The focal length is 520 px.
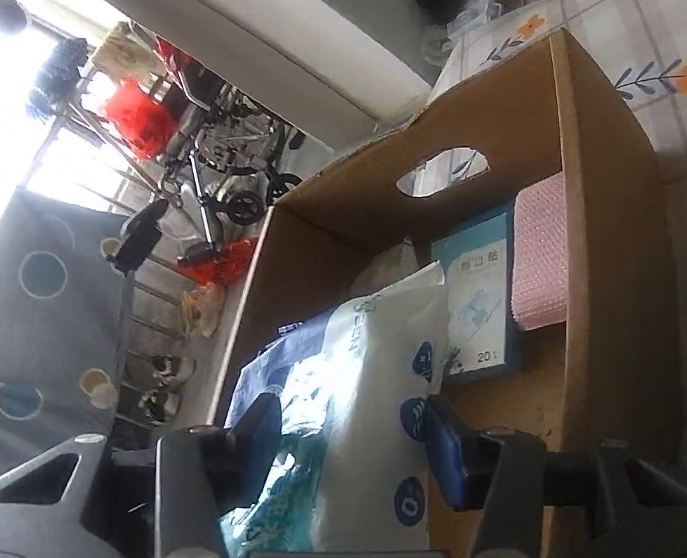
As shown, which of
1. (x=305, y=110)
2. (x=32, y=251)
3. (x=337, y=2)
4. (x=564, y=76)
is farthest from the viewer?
(x=32, y=251)

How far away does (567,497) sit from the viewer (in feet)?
0.27

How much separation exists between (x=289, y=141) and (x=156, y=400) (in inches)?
48.22

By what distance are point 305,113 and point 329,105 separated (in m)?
0.09

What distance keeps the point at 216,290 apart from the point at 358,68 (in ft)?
3.68

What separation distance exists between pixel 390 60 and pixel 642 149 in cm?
137.8

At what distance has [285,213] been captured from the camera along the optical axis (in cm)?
49.6

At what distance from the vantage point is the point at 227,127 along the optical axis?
1.87 metres

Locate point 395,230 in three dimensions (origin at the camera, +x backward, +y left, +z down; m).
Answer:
(-0.484, -0.048, -0.045)

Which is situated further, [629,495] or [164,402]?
[164,402]

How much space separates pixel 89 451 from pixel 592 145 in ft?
0.79

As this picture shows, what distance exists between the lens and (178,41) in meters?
1.46

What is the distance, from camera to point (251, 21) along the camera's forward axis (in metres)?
1.51

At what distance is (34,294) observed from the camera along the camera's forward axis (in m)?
1.98

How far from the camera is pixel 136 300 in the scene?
229.6 centimetres

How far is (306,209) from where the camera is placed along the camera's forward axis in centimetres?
49.0

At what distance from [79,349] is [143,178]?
851mm

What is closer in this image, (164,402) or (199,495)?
(199,495)

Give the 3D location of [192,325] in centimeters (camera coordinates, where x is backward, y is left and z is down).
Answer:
(-228.4, 67.8, 20.4)

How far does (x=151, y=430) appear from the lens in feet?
7.03

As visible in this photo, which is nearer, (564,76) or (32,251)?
(564,76)

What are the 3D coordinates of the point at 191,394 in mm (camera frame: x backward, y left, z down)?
(-2090, 633, 479)

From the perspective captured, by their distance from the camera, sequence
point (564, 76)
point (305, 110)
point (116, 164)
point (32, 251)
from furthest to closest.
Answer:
point (116, 164)
point (32, 251)
point (305, 110)
point (564, 76)
